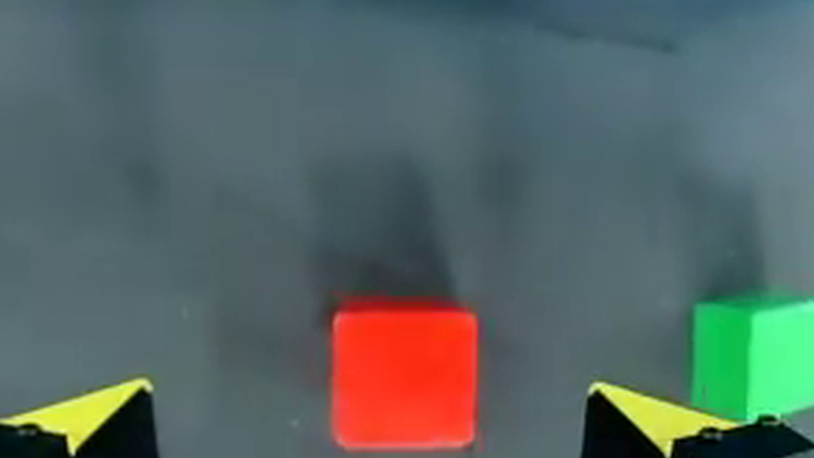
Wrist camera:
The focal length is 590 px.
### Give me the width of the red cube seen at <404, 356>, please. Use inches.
1.2 in

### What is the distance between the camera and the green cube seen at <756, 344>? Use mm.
120 mm

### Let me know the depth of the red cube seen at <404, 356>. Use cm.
11.7 cm

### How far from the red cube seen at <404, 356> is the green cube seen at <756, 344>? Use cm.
8.9 cm

